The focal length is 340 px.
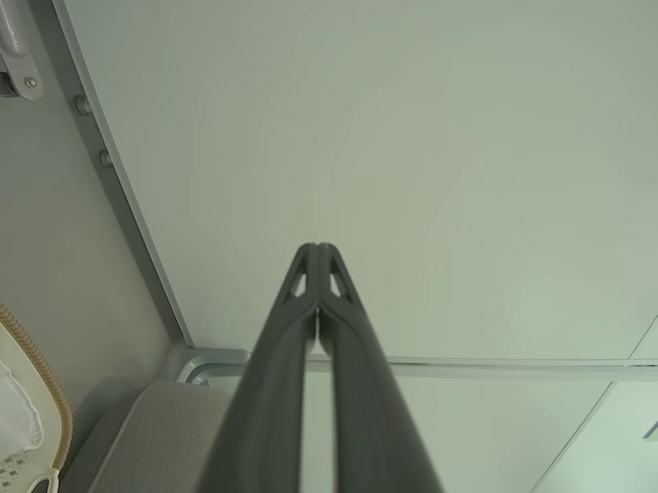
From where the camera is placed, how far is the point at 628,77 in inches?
19.30

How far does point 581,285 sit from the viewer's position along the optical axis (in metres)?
0.718

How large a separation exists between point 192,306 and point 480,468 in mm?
1126

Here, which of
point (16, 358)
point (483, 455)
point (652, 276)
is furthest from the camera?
point (483, 455)

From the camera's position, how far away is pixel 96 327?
0.657 m

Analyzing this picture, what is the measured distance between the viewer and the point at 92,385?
643 mm

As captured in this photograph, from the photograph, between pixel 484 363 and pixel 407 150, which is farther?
pixel 484 363

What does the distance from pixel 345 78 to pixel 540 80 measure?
0.961ft

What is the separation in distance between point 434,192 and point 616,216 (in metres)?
0.335

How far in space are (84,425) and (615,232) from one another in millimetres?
1089

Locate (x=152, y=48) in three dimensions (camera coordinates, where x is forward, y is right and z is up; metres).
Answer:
(0.506, -0.286, 0.323)

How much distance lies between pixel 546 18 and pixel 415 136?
0.769 feet

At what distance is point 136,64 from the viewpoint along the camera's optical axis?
0.520m

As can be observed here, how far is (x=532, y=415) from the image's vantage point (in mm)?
986

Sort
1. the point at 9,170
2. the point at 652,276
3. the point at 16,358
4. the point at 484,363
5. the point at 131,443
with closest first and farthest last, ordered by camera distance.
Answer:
1. the point at 16,358
2. the point at 9,170
3. the point at 131,443
4. the point at 652,276
5. the point at 484,363

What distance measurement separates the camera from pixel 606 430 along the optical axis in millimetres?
1011

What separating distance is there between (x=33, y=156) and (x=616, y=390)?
1425mm

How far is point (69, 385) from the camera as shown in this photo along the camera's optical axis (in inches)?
23.10

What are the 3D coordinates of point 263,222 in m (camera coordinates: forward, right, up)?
(0.687, -0.135, 0.052)

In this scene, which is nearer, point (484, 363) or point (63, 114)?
point (63, 114)

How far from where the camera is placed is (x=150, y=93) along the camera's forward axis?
0.547 m

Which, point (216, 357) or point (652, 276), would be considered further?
point (216, 357)

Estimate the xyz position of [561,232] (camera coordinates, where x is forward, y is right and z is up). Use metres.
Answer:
(0.649, 0.442, 0.027)
